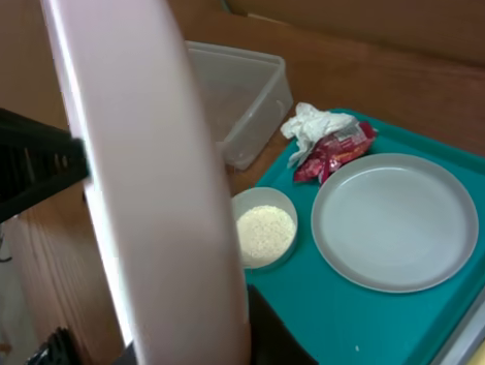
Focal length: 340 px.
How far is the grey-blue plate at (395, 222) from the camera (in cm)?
44.7
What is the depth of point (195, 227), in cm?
6.1
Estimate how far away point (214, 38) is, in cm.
84.5
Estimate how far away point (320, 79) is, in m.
0.613
